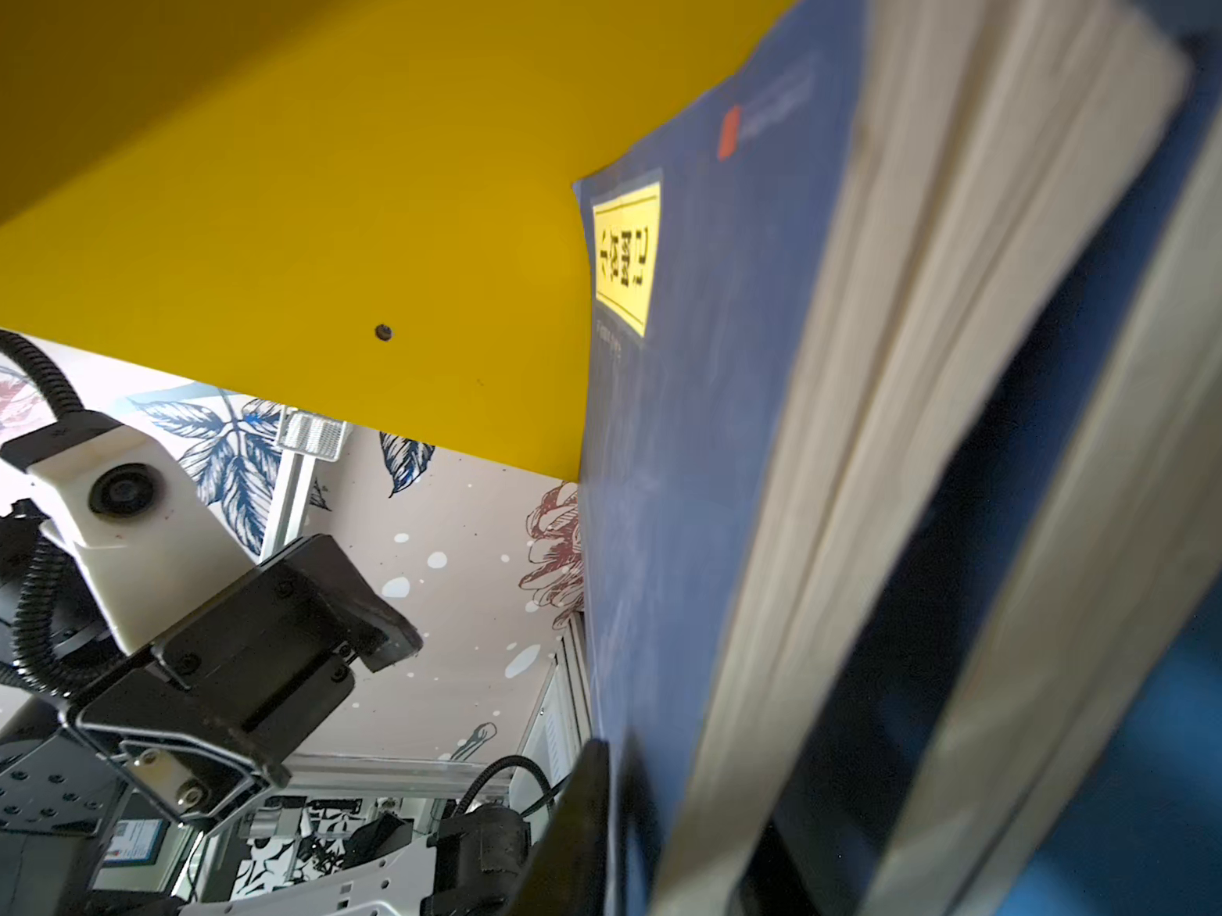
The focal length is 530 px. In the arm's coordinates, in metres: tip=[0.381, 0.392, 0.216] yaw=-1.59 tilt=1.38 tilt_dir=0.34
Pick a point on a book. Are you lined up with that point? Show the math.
Book: at (839, 232)
Spot straight below the gripper: (650, 762)
Error right in the picture ≈ 0.080 m
Error up in the picture ≈ 0.021 m
Picture right, in the arm's axes = (cos(yaw), sin(yaw)) = (cos(-1.59), sin(-1.59)) = (-0.019, -1.000)
Picture up, in the arm's axes = (-sin(yaw), cos(yaw)) = (1.000, -0.019)
Move = error right * picture right + error up * picture up = 0.080 * (-0.019, -1.000) + 0.021 * (1.000, -0.019) = (0.019, -0.080) m
Goal = tip + move = (0.381, 0.392) + (0.019, -0.080) = (0.400, 0.312) m
Distance to move = sqrt(0.019^2 + (-0.080)^2) = 0.082 m
Lined up (within 0.02 m)? 0.082 >= 0.02, so no
